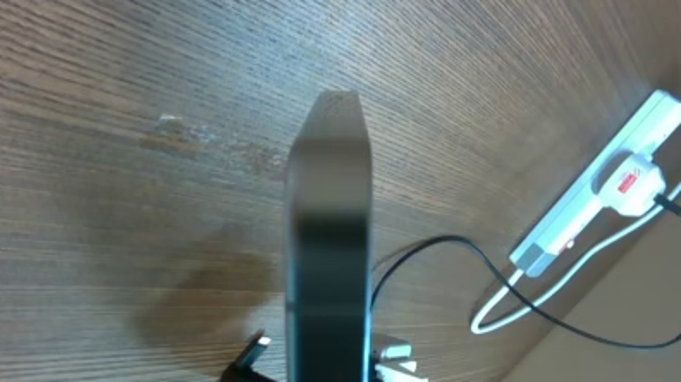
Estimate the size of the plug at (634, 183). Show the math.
Physical size ≈ 4.8 cm
Opposite edges: (614, 207), (652, 163)
Size in pixels = √((652 − 614)² + (207 − 163)²) = 58 px
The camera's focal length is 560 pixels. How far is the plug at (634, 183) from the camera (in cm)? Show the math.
Depth = focal length × physical size / size in pixels = 560 × 4.8 / 58 = 46.3 cm
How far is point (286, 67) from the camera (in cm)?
23.9
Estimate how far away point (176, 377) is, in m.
0.351
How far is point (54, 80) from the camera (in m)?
0.186
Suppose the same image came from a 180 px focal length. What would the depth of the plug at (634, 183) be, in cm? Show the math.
Depth = focal length × physical size / size in pixels = 180 × 4.8 / 58 = 14.9 cm
